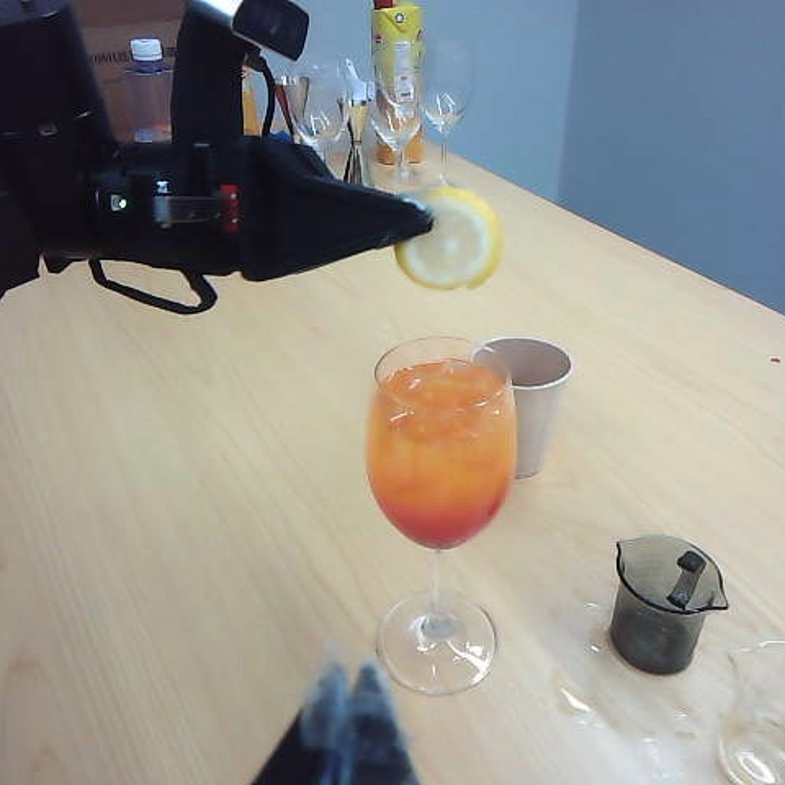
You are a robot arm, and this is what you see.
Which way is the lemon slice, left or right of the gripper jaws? right
